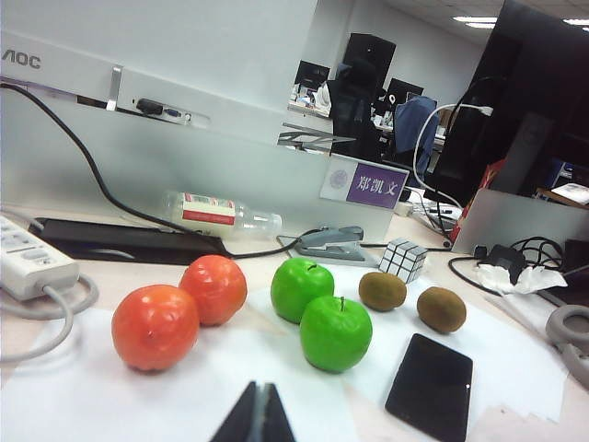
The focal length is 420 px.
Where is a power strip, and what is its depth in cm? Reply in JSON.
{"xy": [33, 266], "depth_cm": 40.9}
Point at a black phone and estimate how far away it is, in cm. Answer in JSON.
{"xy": [430, 391], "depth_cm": 45.3}
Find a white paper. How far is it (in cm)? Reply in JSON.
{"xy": [76, 393], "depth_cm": 34.0}
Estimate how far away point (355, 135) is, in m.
2.29
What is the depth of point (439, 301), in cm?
59.2
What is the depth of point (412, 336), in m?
0.56
